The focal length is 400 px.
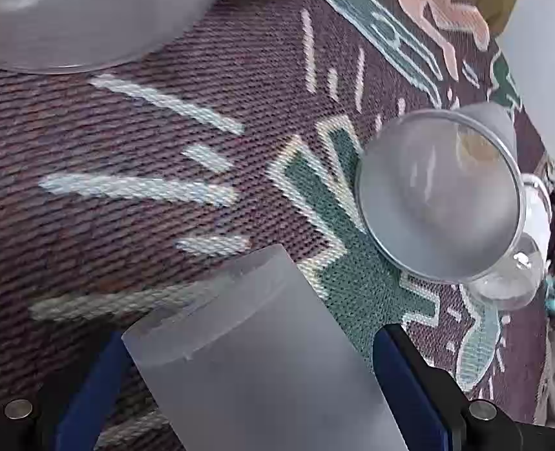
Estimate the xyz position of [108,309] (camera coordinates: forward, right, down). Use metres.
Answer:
(0.116, -0.053, 0.027)

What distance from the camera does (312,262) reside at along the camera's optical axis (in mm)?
177

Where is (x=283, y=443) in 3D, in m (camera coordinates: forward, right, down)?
(0.106, 0.003, 0.065)

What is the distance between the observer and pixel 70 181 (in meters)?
0.113

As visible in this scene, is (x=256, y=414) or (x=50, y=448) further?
(x=256, y=414)

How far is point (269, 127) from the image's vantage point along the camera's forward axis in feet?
0.572

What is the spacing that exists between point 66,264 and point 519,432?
12.8 cm

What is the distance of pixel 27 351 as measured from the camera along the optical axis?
0.096m

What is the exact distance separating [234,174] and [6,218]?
8.8 cm

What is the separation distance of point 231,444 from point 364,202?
138 mm

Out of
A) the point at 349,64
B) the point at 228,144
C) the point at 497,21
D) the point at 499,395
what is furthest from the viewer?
the point at 497,21

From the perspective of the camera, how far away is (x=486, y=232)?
17.0cm

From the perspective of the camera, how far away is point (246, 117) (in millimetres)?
167

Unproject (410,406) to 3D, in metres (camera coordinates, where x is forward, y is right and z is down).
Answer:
(0.089, 0.034, 0.045)

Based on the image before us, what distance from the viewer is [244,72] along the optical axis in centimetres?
17.0

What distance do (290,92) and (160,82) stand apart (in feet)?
0.230

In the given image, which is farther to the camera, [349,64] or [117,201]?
[349,64]

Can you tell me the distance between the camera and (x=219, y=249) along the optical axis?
14.7cm

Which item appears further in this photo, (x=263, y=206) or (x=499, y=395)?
(x=499, y=395)

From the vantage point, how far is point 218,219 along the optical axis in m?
0.149

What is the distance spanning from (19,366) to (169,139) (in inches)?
3.71

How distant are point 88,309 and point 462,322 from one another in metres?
0.263

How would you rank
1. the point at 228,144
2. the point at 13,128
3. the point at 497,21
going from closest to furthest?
the point at 13,128 → the point at 228,144 → the point at 497,21
